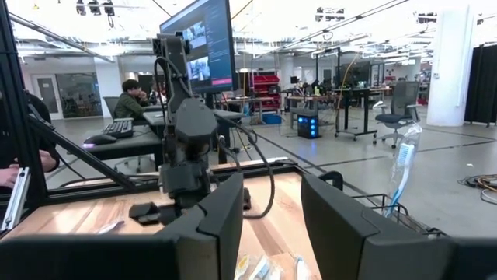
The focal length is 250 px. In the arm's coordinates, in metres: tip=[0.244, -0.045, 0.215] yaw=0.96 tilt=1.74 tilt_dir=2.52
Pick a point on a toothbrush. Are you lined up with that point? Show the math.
Toothbrush: at (406, 150)
Where the gripper would land if it went straight down: below the picture
Error right in the picture ≈ 0.203 m
Error up in the picture ≈ 0.229 m
Picture right, in the arm's axes = (cos(yaw), sin(yaw)) = (cos(0.96), sin(0.96)) = (0.574, 0.819)
Picture up, in the arm's axes = (-sin(yaw), cos(yaw)) = (-0.819, 0.574)
Move = error right * picture right + error up * picture up = 0.203 * (0.574, 0.819) + 0.229 * (-0.819, 0.574) = (-0.071, 0.298) m
Goal = tip + move = (0.244, -0.045) + (-0.071, 0.298) = (0.173, 0.253) m
Length of the move = sqrt((-0.071)^2 + 0.298^2) = 0.306 m
Lined up (within 0.02 m)? 0.306 >= 0.02, so no
